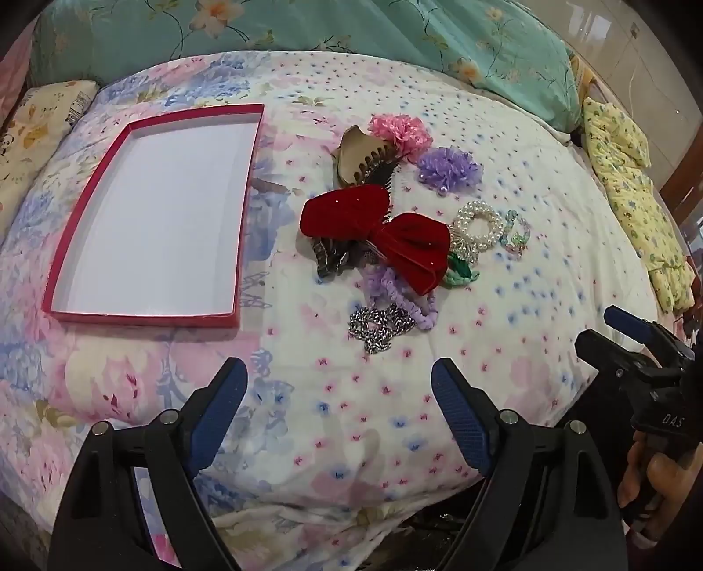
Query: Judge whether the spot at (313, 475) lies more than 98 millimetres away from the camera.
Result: Yes.
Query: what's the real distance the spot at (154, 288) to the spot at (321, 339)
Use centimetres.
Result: About 15.1 centimetres.
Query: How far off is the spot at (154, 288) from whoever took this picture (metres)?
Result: About 0.196 metres.
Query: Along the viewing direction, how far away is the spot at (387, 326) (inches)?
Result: About 8.8 inches.
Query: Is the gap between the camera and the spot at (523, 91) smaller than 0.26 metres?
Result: No.
